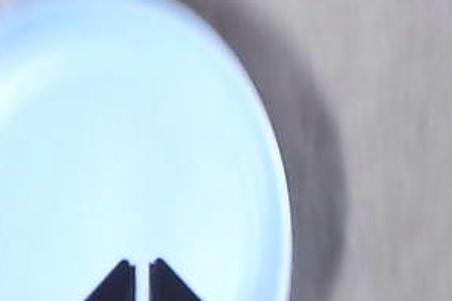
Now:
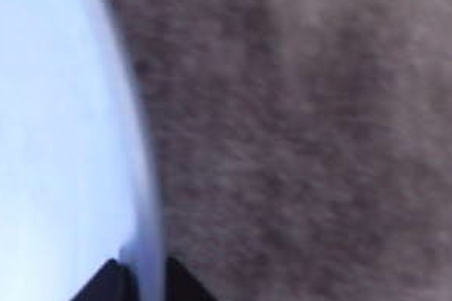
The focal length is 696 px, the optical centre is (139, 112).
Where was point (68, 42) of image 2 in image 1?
[223, 149]
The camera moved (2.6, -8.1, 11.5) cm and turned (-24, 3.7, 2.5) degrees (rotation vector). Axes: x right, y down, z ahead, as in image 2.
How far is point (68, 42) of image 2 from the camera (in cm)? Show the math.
In image 1: (223, 149)
Lens distortion: small
Corrected for the turn = (223, 149) rotated by (24, -3.7, -2.5) degrees = (176, -157)
Shift in y = -157 - 42 = -199 px
Pixels from centre = -157 - 112 = -269 px
Depth = (focal length × move down - pixels from centre × move ahead) / shift = (696 × (-8.1) - (-269) × 11.5) / (-199) = (-5637.6 - (-3093.5)) / (-199) = -2544.1 / (-199) = 12.8 cm
